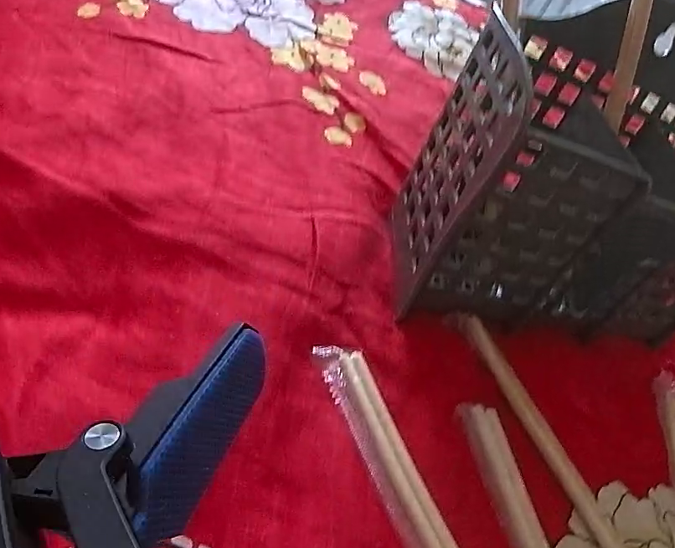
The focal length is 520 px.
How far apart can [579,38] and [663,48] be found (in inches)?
1.83

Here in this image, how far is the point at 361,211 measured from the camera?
253 millimetres

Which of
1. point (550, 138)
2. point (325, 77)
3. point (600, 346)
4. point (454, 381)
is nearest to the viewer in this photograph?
point (550, 138)

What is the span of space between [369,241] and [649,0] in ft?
0.545

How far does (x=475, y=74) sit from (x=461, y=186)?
0.156 ft

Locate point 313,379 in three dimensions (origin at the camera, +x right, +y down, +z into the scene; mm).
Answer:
(-10, 39, 192)

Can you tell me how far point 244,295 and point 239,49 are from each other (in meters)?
0.184

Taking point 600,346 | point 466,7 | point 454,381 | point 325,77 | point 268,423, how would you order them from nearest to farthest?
point 268,423, point 454,381, point 600,346, point 325,77, point 466,7

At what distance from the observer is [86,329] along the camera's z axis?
0.172 meters

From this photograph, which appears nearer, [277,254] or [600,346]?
[277,254]

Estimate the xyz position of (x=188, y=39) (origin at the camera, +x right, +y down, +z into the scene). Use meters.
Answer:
(-0.101, -0.140, 0.293)

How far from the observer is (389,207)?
0.271 metres

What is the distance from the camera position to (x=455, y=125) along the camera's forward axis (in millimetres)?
204

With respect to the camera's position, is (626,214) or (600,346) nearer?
(626,214)

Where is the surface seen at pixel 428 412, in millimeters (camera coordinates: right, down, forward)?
(34, 56, 198)

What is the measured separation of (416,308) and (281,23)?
234mm

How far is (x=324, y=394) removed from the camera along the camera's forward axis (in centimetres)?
18.9

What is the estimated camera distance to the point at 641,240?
7.67 inches

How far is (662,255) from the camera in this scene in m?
0.204

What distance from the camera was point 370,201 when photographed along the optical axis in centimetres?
26.4

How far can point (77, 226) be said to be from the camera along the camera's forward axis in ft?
0.618

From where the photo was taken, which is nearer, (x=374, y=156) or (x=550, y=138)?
(x=550, y=138)

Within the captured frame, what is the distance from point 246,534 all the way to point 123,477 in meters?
0.089
